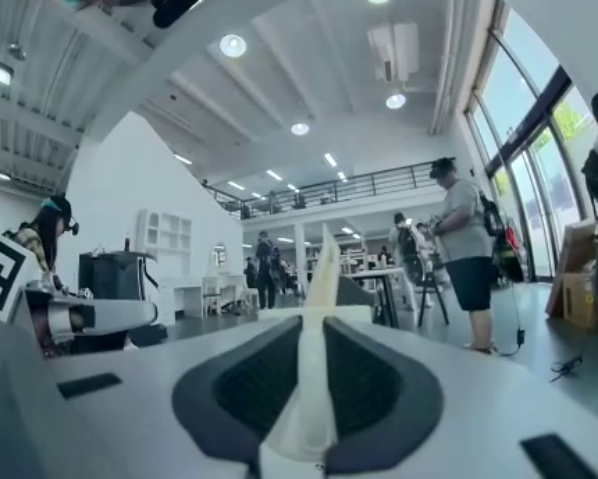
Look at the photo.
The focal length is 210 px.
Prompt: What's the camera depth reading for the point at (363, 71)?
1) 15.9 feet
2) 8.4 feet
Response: 1)

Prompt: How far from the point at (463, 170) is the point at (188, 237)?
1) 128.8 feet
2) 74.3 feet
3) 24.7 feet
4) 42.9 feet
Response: 3)

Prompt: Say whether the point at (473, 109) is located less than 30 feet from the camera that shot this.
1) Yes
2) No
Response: 1)

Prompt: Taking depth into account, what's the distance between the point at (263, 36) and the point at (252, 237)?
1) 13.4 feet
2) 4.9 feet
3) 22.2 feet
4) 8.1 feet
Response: 3)

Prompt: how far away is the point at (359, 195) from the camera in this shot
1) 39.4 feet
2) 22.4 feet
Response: 2)

